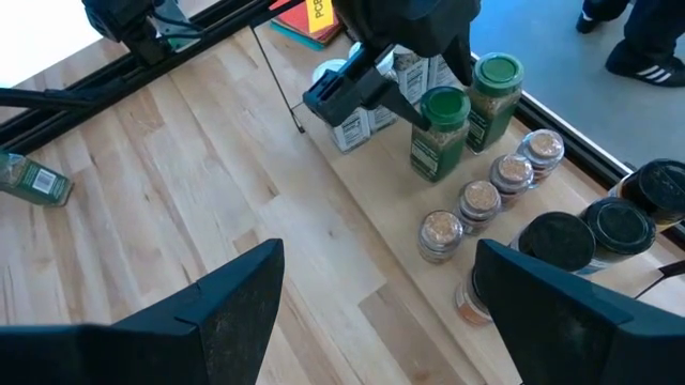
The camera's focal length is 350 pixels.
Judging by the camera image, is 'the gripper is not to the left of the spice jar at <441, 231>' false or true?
false
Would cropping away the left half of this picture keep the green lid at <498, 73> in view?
yes
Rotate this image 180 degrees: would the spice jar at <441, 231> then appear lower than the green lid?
no
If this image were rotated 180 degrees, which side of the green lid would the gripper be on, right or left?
right
